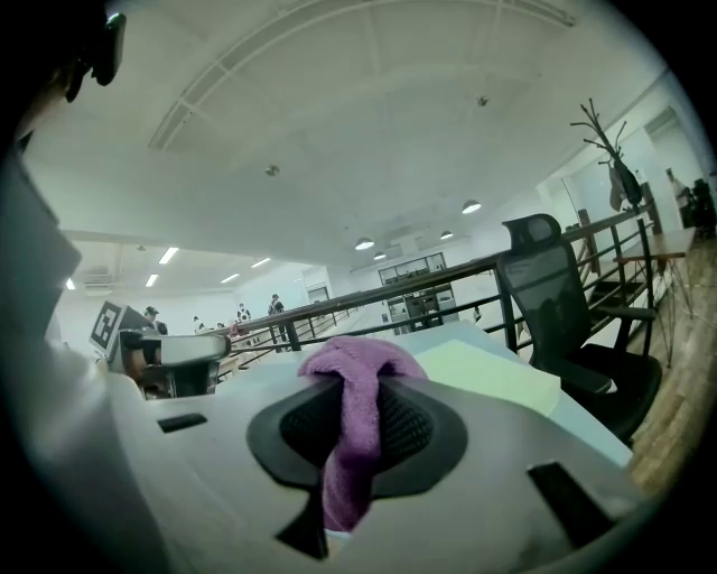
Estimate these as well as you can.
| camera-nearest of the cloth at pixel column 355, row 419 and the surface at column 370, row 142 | cloth at pixel column 355, row 419 |
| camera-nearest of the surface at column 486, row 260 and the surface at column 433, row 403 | surface at column 433, row 403 |
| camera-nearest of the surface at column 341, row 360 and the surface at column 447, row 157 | surface at column 341, row 360 |
